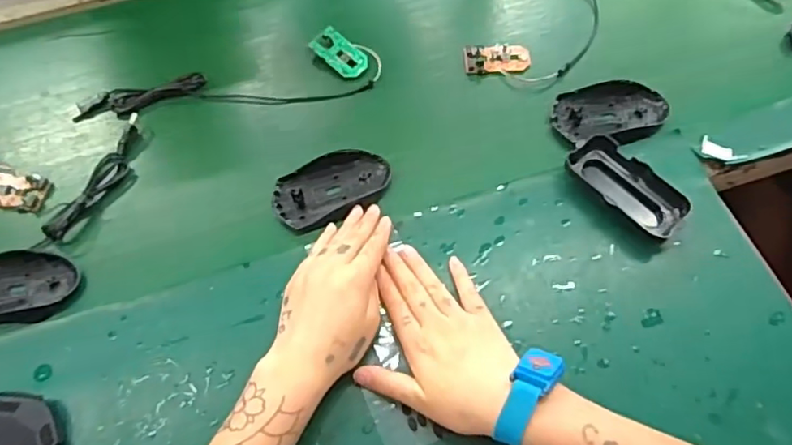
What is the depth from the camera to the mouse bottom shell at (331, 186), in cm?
55.5
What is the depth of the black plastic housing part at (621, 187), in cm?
52.6
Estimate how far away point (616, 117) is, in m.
0.57
